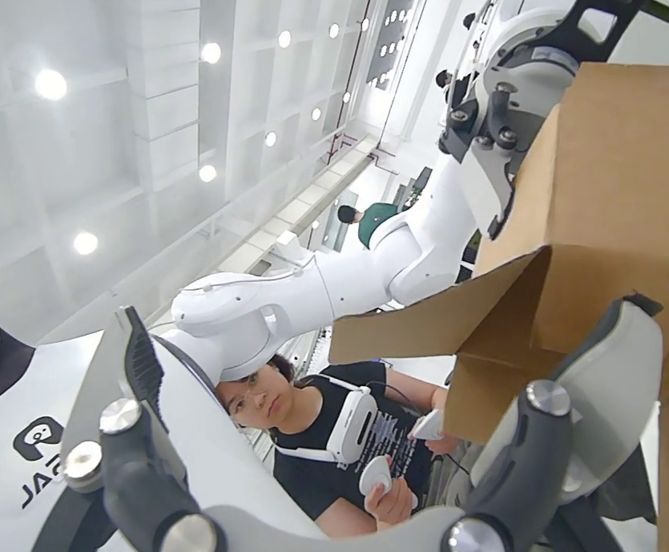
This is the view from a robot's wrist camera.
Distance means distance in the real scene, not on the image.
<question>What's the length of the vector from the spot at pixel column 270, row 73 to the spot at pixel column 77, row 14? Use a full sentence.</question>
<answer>The distance separating the spot at pixel column 270, row 73 and the spot at pixel column 77, row 14 is roughly 83.6 inches.</answer>
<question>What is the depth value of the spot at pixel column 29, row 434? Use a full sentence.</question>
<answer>The z-distance from the camera to the spot at pixel column 29, row 434 is 11.2 inches.</answer>
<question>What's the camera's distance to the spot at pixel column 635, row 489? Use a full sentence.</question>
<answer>Looking through the camera, the spot at pixel column 635, row 489 is about 19.9 inches away.</answer>
